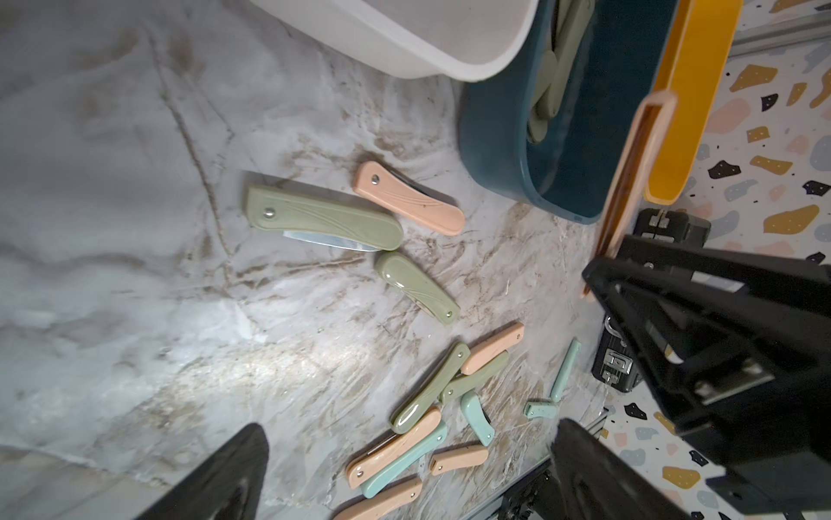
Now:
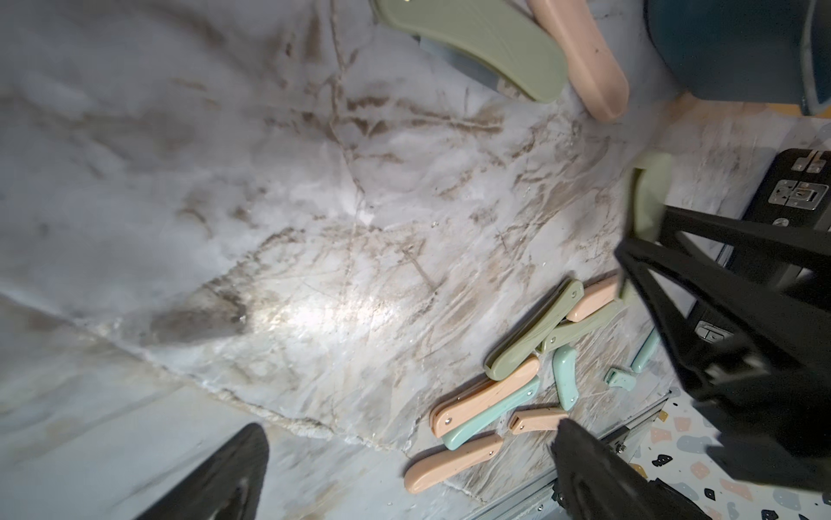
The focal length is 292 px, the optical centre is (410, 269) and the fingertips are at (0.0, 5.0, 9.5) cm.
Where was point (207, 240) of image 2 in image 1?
[137, 378]
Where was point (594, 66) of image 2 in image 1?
[425, 214]
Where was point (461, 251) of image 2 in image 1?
[348, 343]
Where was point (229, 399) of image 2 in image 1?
[158, 485]
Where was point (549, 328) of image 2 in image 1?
[444, 383]
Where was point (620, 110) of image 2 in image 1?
[460, 228]
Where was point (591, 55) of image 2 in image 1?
[421, 209]
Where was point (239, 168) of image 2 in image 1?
[159, 329]
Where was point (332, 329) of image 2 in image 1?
[243, 419]
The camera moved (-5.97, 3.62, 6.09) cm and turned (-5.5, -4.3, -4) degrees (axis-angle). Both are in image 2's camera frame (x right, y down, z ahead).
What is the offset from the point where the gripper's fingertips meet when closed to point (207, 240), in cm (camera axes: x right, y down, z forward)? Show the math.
Match in image 1: (137, 378)
Lens distortion: small, but non-square pixels can throw off triangulation
Depth ≈ 9.9 cm
Right of the camera = (x - centre x) * depth / focal length = (207 - 410) * 9.9 / 292 = -6.9 cm
Down from the camera = (y - centre y) * depth / focal length = (240 - 269) * 9.9 / 292 = -1.0 cm
Offset = (right, down, depth) - fingertips = (-6.9, -1.0, 9.9) - (0.0, 5.0, 9.5) = (-6.9, -6.0, 0.4) cm
Between the fingers? no
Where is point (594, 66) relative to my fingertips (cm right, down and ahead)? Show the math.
Match in image 1: (425, 214)
Lens distortion: small
Without the rotation = (425, 214) rotated by (5.5, 4.3, 4) degrees = (453, 186)
Shift in x = 453 - 594 = -141 px
Pixels from centre = 453 - 410 = 43 px
Depth = (focal length * move right - pixels from centre * move ahead) / shift = (292 * (-5.97) - 43 * 6.09) / (-141) = (-1743.24 - 261.87) / (-141) = -2005.11 / (-141) = 14.2 cm
Right of the camera ≈ 9.0 cm
Down from the camera ≈ -9.3 cm
Offset = (right, down, depth) - fingertips = (9.0, -9.3, 14.2) - (0.0, 5.0, 9.5) = (9.0, -14.3, 4.7) cm
Between the fingers? no
